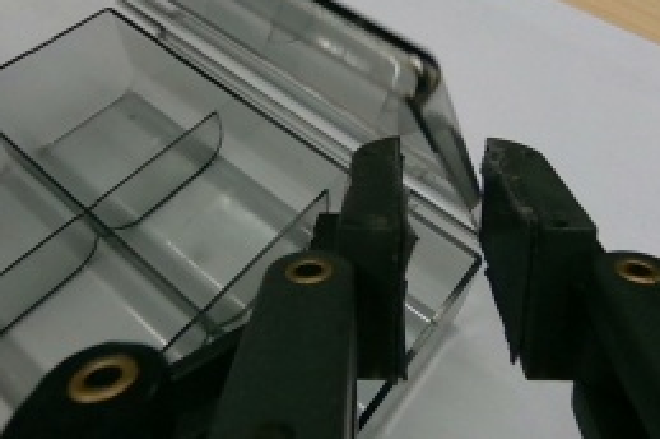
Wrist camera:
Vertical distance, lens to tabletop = 20 cm
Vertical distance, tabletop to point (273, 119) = 4 cm
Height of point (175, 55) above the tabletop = 4 cm
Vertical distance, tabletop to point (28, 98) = 3 cm
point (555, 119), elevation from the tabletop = 0 cm
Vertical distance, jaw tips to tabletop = 10 cm
